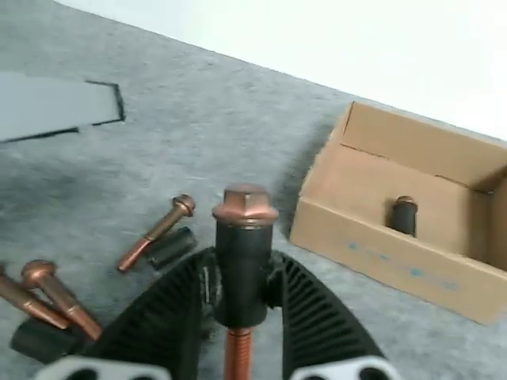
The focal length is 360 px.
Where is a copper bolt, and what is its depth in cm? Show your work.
Pixel: (184, 205)
Edges: (121, 258), (192, 199)
Span in pixels = sqrt((192 - 121)^2 + (258 - 199)^2) = 92 px
Real span: about 6.7 cm
Depth = focal length * real span / span in pixels = 360 * 6.7 / 92 = 26.2 cm
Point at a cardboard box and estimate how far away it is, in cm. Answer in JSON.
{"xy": [381, 156], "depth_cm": 35.9}
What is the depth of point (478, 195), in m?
0.34
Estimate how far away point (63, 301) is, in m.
0.22
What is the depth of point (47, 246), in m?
0.25
